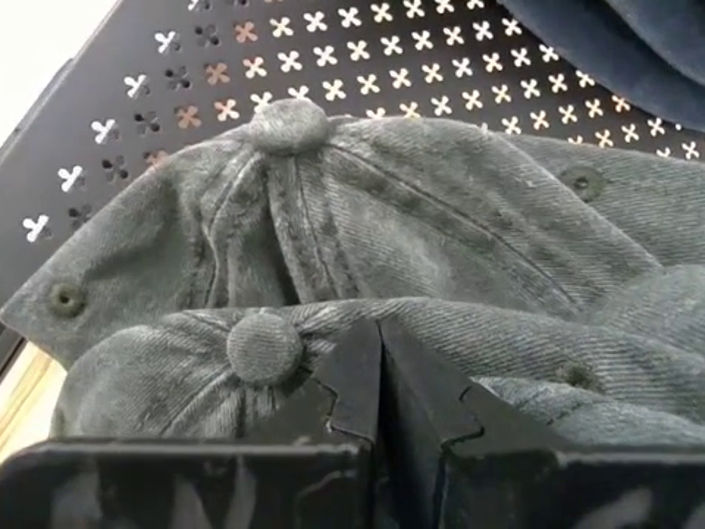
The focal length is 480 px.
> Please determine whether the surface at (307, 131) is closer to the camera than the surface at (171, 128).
yes
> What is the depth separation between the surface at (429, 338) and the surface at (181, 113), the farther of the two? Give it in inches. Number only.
1.9
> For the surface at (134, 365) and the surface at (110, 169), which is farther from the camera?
surface at (110, 169)
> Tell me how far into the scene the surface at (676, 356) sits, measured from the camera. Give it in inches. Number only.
3.7
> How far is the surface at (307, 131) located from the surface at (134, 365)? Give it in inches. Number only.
2.7
